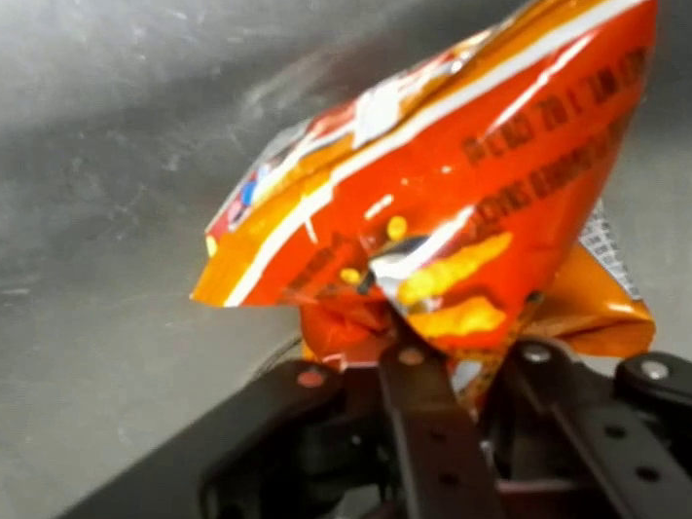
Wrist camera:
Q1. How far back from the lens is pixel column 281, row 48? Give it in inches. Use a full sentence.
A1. Pixel column 281, row 48 appears at a camera distance of 6.8in.

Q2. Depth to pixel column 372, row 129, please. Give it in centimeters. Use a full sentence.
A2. The estimated depth of pixel column 372, row 129 from the camera is 12.5cm.

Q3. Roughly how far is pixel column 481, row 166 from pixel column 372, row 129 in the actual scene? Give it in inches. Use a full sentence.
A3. Pixel column 372, row 129 lies at a distance from pixel column 481, row 166 of about 0.8in.

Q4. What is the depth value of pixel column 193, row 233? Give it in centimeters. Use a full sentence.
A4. The camera is separated from pixel column 193, row 233 by 19.8cm.

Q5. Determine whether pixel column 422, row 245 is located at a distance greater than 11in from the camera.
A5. no

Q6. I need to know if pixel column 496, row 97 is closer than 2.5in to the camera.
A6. no

